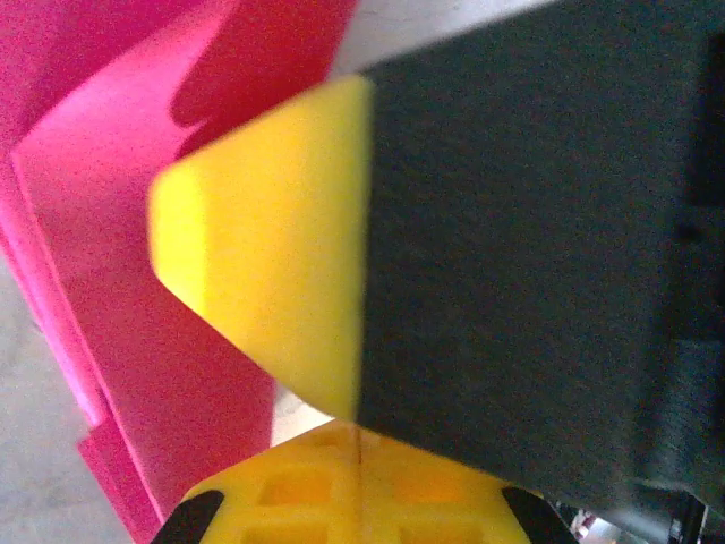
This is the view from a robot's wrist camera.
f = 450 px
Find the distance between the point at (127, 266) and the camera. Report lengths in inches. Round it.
3 in
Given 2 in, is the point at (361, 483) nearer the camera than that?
No
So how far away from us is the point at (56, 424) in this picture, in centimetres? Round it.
7 cm
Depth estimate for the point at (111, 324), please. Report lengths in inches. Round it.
3 in
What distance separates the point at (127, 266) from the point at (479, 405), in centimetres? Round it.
6 cm
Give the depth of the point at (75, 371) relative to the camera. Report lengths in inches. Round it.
3 in
